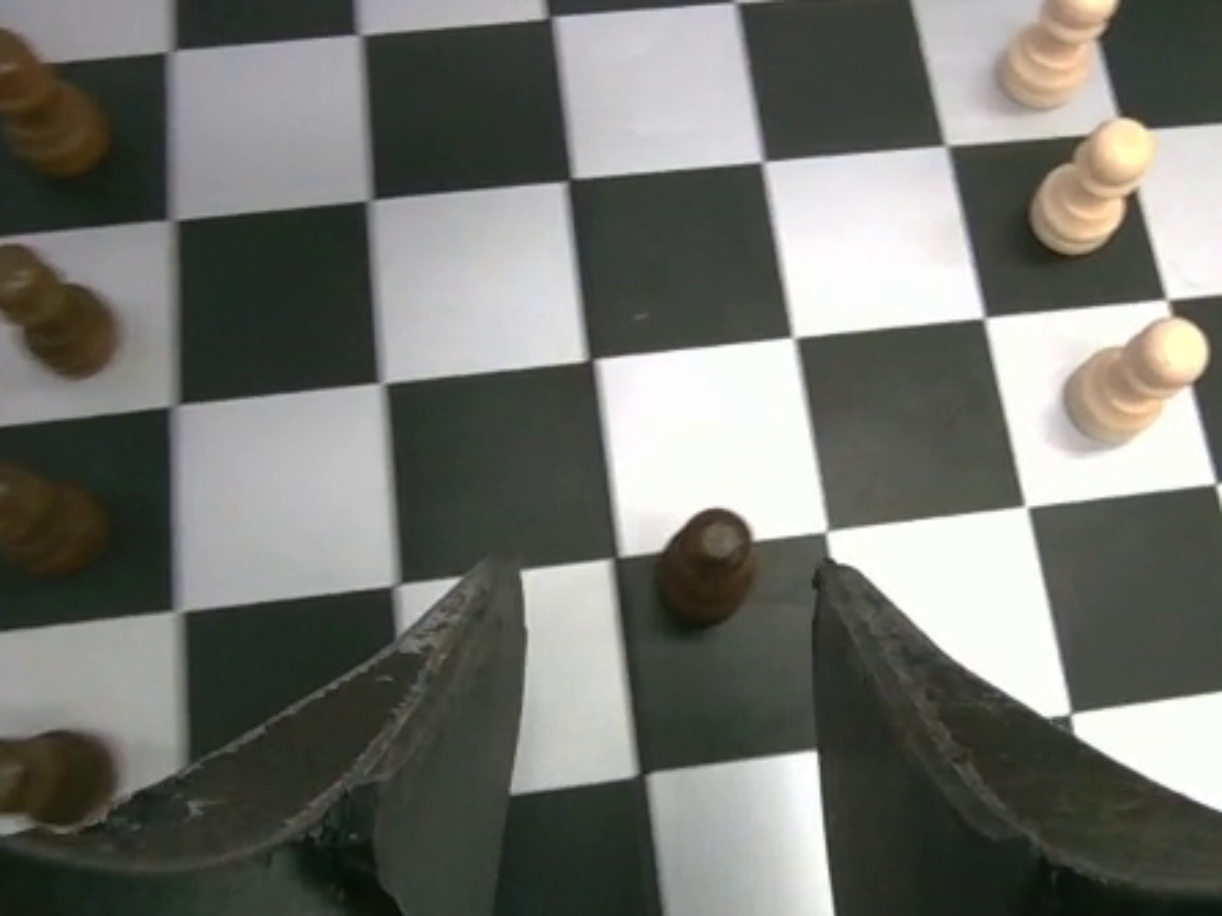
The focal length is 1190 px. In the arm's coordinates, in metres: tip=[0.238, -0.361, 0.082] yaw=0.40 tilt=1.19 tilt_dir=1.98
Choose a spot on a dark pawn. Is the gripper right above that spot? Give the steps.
Dark pawn: at (712, 548)
Going straight down, the gripper lands at: (670, 641)
Gap right in the image ~ 0.006 m
Gap up in the image ~ 0.009 m
Image right, in the arm's axes = (cos(yaw), sin(yaw)) = (cos(0.40), sin(0.40)) = (0.921, 0.389)
Image up, in the arm's axes = (-sin(yaw), cos(yaw)) = (-0.389, 0.921)
Move = gap right * image right + gap up * image up = 0.006 * (0.921, 0.389) + 0.009 * (-0.389, 0.921) = (0.002, 0.011) m
Goal = tip + move = (0.238, -0.361) + (0.002, 0.011) = (0.240, -0.350) m
Length of the move = sqrt(0.002**2 + 0.011**2) = 0.011 m
Lined up (within 0.02 m)? 0.011 < 0.02, so yes
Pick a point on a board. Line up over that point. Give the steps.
Board: at (542, 231)
Going straight down, the gripper lands at: (670, 641)
Gap right in the image ~ -0.024 m
Gap up in the image ~ 0.073 m
Image right, in the arm's axes = (cos(yaw), sin(yaw)) = (cos(0.40), sin(0.40)) = (0.921, 0.389)
Image up, in the arm's axes = (-sin(yaw), cos(yaw)) = (-0.389, 0.921)
Move = gap right * image right + gap up * image up = -0.024 * (0.921, 0.389) + 0.073 * (-0.389, 0.921) = (-0.051, 0.058) m
Goal = tip + move = (0.238, -0.361) + (-0.051, 0.058) = (0.187, -0.303) m
Length of the move = sqrt((-0.051)**2 + 0.058**2) = 0.077 m
Lined up already (within 0.02 m)? 0.077 >= 0.02, so no
